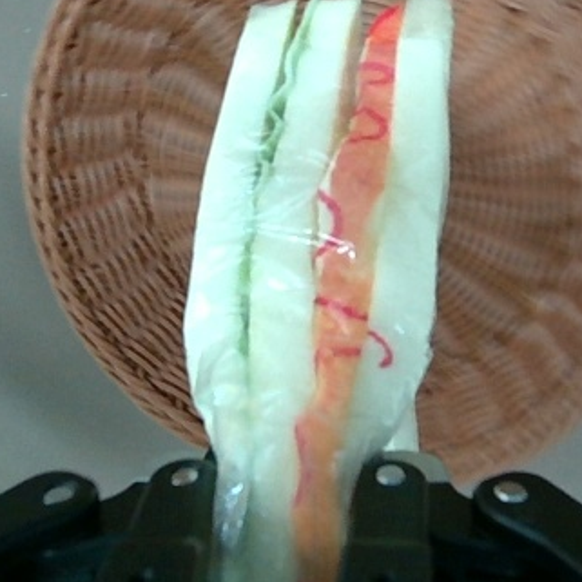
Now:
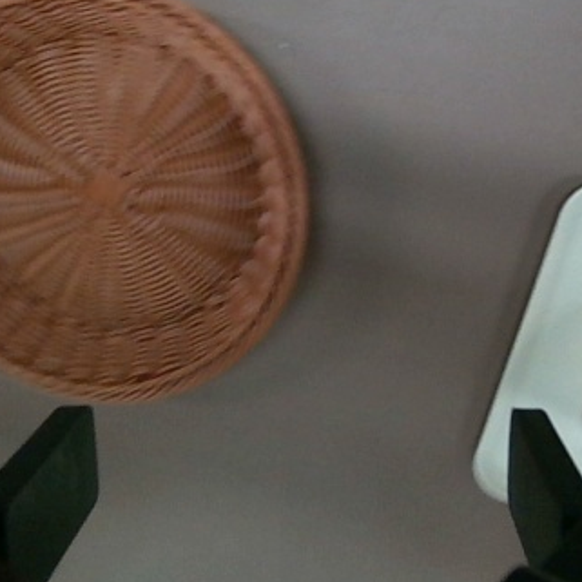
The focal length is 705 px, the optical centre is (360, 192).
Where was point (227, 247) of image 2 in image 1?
[473, 317]
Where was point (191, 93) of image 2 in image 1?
[521, 89]
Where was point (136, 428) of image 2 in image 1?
hidden
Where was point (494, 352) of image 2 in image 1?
out of view
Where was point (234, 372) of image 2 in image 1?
hidden
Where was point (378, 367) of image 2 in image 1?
out of view
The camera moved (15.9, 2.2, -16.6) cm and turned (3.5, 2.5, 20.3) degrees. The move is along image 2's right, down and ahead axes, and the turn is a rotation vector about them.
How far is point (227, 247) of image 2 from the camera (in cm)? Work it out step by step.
Match in image 1: (473, 317)
Lens distortion: small
Corrected for the turn = (473, 317) rotated by (-3.5, -2.5, -20.3) degrees = (487, 318)
Shift in x = 487 − 227 = 260 px
Pixels from centre = 487 − 360 = 127 px
Depth = (focal length × move right − pixels from centre × move ahead) / shift = (705 × 15.9 − 127 × (-16.6)) / 260 = (11209.5 − (-2108.2)) / 260 = 13317.7 / 260 = 51.2 cm
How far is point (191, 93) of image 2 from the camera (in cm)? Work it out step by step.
Match in image 1: (521, 89)
Lens distortion: small
Corrected for the turn = (521, 89) rotated by (-3.5, -2.5, -20.3) degrees = (451, 89)
Shift in x = 451 − 191 = 260 px
Pixels from centre = 451 − 360 = 91 px
Depth = (focal length × move right − pixels from centre × move ahead) / shift = (705 × 15.9 − 91 × (-16.6)) / 260 = (11209.5 − (-1510.6)) / 260 = 12720.1 / 260 = 48.9 cm
